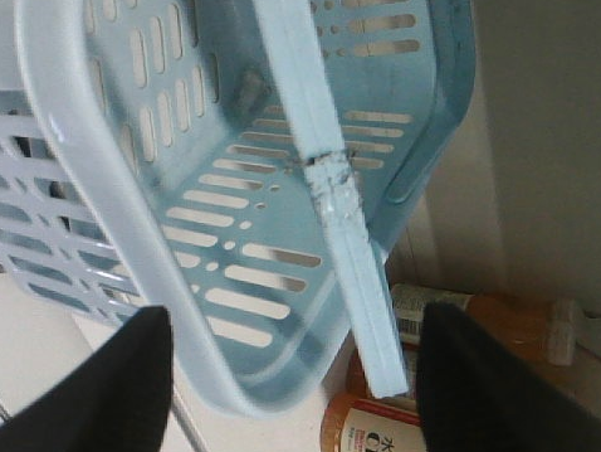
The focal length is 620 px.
In the real scene, point [455, 161] and point [117, 242] are separated by 48 cm, point to point.
Judging by eye, point [49, 40] is 15 cm from the camera.
Seen from the camera, of point [117, 242] and point [341, 159] the further one is point [117, 242].
Looking through the camera, point [455, 161] is about 61 cm away.
